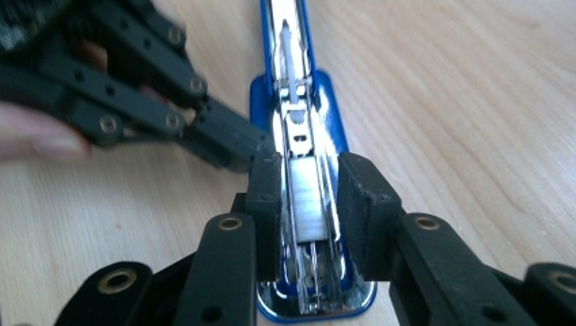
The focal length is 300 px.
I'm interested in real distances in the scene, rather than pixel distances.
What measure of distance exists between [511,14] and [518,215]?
0.462 ft

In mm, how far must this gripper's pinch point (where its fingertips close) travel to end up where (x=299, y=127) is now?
35

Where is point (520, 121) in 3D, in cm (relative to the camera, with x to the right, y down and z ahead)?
(13.6, -2.4, 17.1)

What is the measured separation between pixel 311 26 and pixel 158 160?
0.133 meters

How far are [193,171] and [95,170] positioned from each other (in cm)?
5.8

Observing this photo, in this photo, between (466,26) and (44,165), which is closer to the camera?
(44,165)

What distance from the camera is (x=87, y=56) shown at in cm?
11.9

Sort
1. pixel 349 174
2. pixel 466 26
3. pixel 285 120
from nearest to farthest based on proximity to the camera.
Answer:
pixel 349 174 < pixel 285 120 < pixel 466 26

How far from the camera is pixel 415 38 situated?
0.195 metres

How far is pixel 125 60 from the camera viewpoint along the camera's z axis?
0.393 ft

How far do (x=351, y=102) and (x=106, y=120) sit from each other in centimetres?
12.9

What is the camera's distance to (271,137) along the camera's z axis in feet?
0.492

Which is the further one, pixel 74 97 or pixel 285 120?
pixel 285 120

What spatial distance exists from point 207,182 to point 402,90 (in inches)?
5.09

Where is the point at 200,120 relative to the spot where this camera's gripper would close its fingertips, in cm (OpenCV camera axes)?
(-4.5, -2.4, 1.1)

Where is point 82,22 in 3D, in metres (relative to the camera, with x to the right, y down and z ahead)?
(-0.075, -0.051, 0.107)

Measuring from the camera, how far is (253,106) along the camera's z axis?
0.168 meters

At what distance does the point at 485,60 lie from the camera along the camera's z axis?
18.7 centimetres

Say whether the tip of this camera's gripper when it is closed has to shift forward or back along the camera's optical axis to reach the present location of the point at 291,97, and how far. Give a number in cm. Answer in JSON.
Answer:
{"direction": "forward", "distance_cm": 3.3}

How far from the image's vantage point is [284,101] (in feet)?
0.478

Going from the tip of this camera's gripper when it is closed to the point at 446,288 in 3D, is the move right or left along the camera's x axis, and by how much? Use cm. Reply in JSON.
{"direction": "right", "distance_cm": 1.9}

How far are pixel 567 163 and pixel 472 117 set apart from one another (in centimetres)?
5.4

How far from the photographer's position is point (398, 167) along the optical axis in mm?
163

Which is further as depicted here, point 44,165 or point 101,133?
point 44,165

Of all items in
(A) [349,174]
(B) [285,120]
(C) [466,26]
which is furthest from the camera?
(C) [466,26]

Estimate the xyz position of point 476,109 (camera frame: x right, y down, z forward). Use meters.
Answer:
(0.113, -0.032, 0.175)

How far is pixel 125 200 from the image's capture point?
16.2 cm
